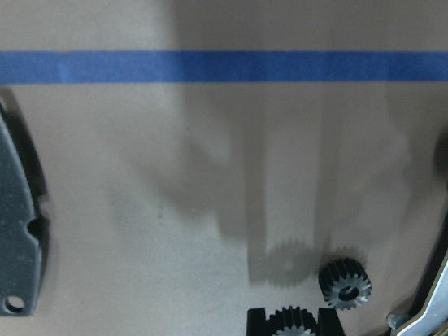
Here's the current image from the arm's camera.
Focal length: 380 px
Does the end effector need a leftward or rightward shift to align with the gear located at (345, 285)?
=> Right
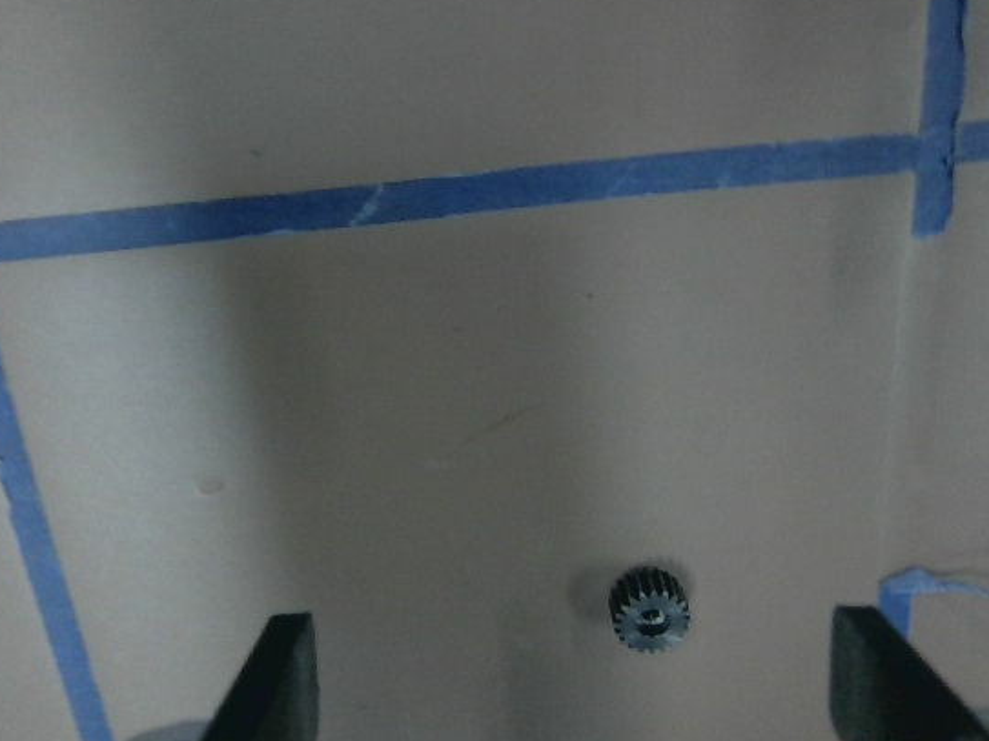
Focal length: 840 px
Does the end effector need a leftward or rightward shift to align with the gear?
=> Right
